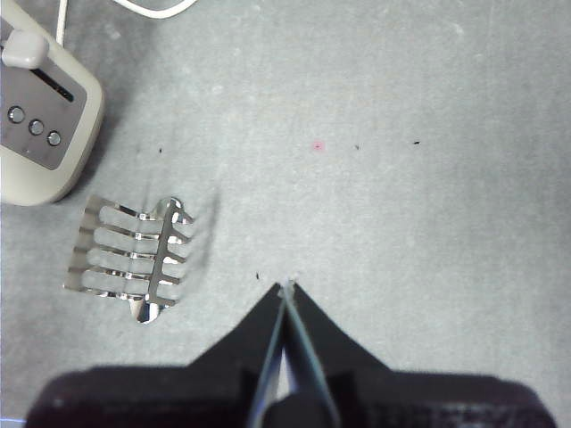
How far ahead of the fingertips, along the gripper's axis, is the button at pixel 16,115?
7.9 inches
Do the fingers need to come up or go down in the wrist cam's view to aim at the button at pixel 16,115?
Up
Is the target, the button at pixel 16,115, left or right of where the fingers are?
Left
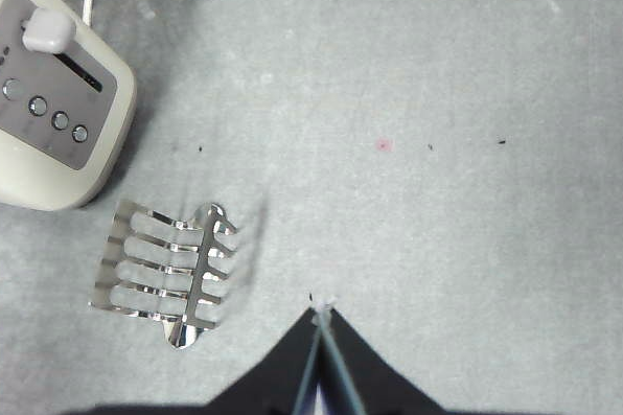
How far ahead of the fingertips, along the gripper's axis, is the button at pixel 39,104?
8.3 inches
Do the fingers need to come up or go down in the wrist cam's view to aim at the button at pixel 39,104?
Up
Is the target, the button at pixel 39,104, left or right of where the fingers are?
Left
